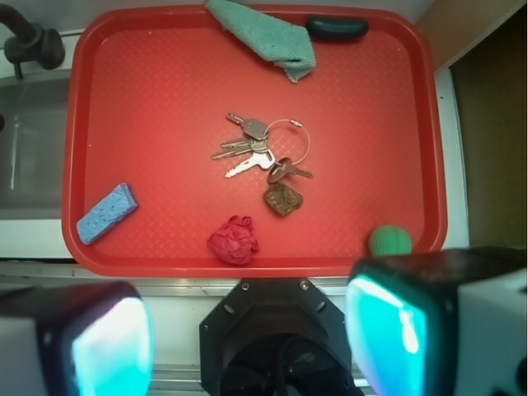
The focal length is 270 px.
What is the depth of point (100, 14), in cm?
29.9
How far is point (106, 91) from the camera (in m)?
0.305
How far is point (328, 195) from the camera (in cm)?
29.9
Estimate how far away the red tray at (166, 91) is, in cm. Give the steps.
True size ~ 41.4 cm
Edge pixels: (66, 141), (440, 141)
Size in the image = 440 - 66 = 374 px
Distance = focal length * true size / size in the image = 270 * 41.4 / 374 = 29.9 cm
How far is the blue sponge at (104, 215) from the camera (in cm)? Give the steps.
True size ~ 6.9 cm
Edge pixels: (79, 238), (131, 192)
Size in the image = sqrt((131 - 79)**2 + (238 - 192)**2) = 69 px
Distance = focal length * true size / size in the image = 270 * 6.9 / 69 = 27.0 cm
